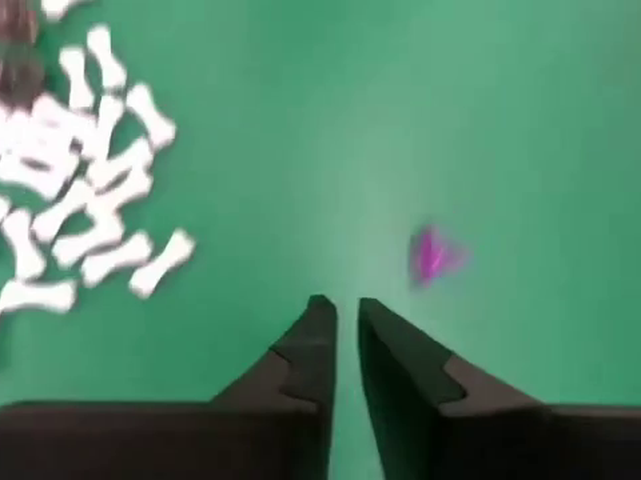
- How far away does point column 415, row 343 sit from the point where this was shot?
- roughly 0.078 meters
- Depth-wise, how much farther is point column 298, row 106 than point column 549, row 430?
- roughly 0.146 meters
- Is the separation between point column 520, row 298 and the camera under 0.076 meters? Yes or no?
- no
